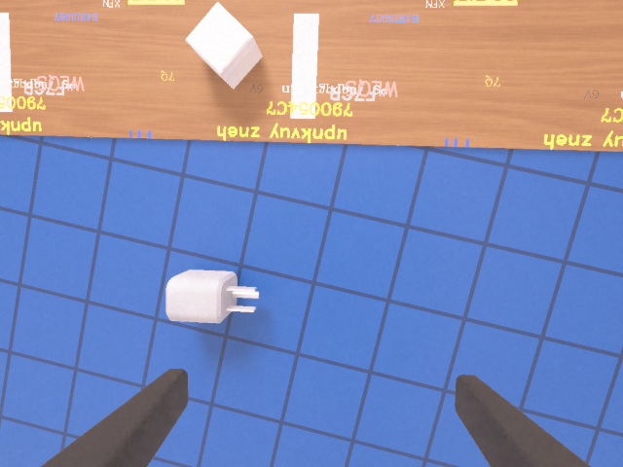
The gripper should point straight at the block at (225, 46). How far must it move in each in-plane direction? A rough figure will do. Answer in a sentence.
It needs 6 cm left and 16 cm up.
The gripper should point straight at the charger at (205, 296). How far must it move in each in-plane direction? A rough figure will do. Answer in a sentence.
It needs 7 cm left and 1 cm up.
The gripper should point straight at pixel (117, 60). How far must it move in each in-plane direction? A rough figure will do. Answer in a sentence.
It needs 14 cm left and 16 cm up.
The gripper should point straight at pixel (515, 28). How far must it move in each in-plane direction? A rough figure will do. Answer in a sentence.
It needs 12 cm right and 18 cm up.
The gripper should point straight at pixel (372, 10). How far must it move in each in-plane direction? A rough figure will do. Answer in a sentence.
It needs 3 cm right and 19 cm up.
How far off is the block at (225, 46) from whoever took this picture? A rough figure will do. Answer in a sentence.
I'd say 20 cm.
